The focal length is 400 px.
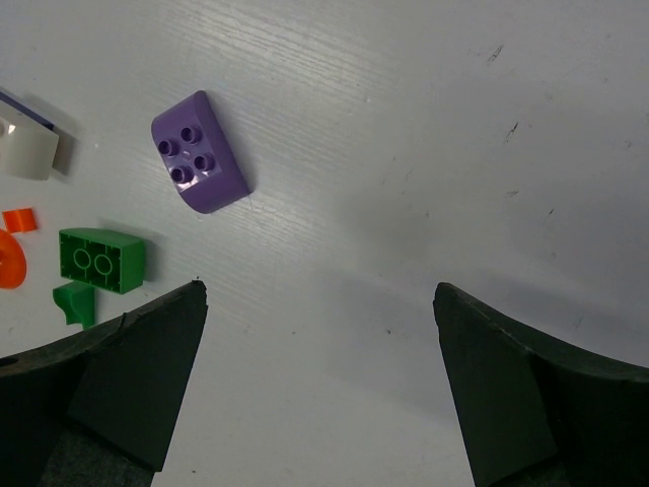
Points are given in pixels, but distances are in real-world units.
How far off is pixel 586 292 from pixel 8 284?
0.383m

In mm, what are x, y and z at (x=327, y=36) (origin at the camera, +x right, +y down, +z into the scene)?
(-3, -104, 200)

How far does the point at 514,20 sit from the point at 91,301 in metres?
0.306

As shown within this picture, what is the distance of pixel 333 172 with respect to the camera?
215 millimetres

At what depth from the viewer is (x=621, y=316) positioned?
194 mm

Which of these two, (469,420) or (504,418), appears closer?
(504,418)

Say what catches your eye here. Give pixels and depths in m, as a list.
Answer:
- purple brick [197,152]: 0.212 m
- dark green brick [99,258]: 0.245 m

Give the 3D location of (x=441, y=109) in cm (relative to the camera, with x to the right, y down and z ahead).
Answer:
(5.3, -6.5, 19.4)

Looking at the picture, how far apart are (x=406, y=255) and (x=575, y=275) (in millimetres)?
84

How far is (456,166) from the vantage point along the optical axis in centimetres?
19.9

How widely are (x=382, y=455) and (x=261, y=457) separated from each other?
0.086m

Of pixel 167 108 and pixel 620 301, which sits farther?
pixel 167 108

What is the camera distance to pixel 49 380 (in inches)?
2.69

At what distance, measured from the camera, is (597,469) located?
61 mm

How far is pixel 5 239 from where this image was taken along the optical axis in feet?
0.937

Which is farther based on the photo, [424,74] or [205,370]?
[205,370]

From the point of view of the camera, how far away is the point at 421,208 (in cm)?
20.8

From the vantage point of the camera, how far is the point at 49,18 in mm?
238
